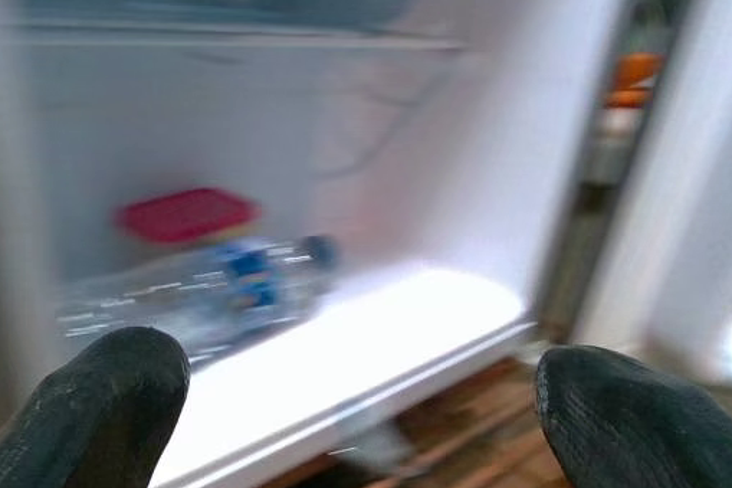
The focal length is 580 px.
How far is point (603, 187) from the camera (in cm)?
40.1
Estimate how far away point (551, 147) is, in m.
0.415
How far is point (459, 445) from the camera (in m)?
0.384
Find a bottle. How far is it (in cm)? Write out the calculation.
Position in the image: (223, 294)
Endpoints: (188, 252), (216, 355)
Apparent size = √((216 - 188)² + (355 - 252)²) = 107 px
True size ≈ 6.6 cm
Depth = focal length · true size / apparent size = 580 · 6.6 / 107 = 35.8 cm
